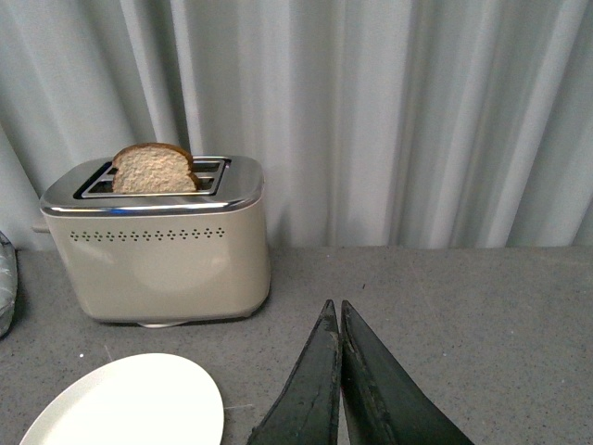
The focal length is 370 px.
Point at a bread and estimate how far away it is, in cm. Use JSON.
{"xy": [153, 167], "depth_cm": 42.7}
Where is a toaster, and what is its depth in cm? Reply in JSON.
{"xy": [153, 260], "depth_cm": 42.0}
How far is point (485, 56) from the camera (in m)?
0.489
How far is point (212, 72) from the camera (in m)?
0.537
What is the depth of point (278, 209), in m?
0.642
